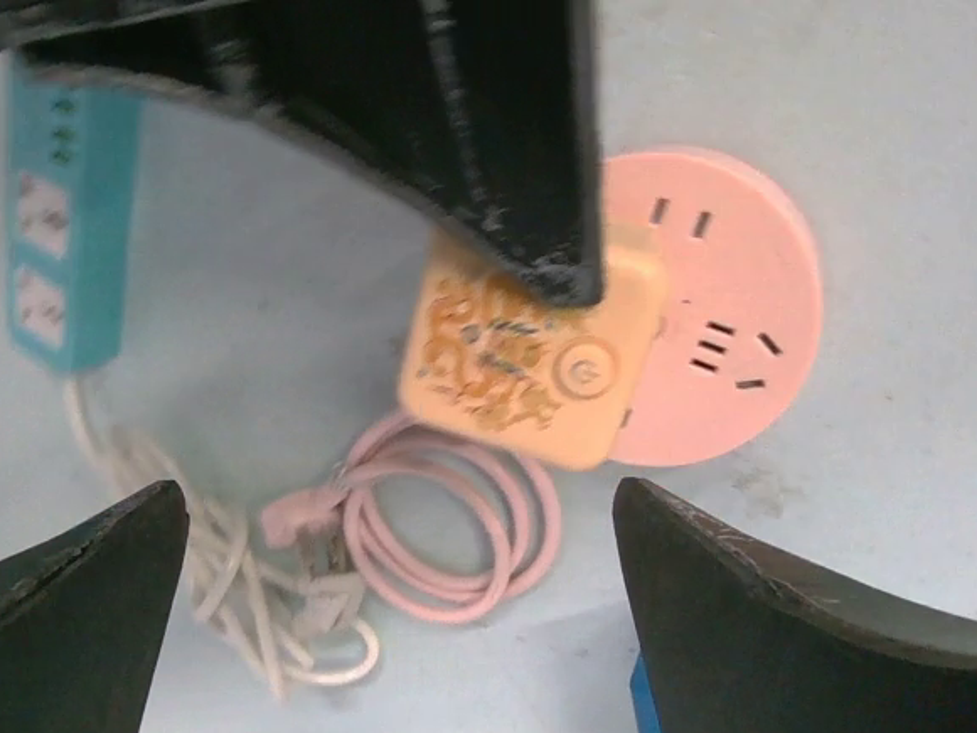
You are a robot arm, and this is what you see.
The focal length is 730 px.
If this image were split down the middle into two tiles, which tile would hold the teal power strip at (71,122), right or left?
left
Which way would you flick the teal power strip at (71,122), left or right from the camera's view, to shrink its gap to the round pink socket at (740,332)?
right
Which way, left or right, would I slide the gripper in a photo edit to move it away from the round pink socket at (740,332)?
left
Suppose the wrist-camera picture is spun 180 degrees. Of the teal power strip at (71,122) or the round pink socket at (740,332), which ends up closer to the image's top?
the round pink socket
